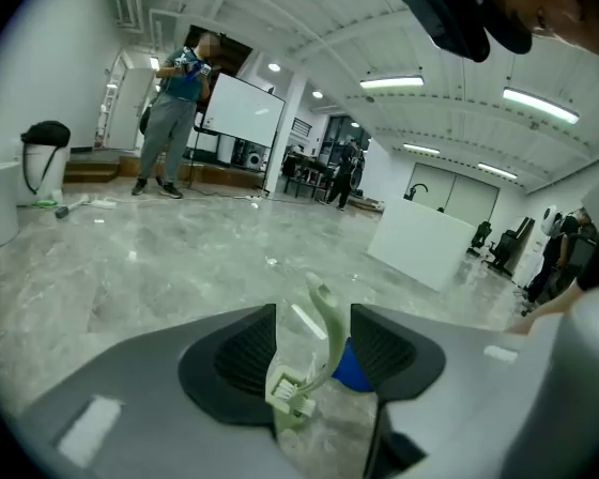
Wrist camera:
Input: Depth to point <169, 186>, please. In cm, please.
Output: 145.3
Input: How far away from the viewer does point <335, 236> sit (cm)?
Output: 161.1
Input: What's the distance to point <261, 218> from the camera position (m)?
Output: 1.548
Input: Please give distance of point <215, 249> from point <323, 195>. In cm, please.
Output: 371.2
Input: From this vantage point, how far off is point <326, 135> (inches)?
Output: 289.8
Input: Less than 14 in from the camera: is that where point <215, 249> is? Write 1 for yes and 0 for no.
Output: 0
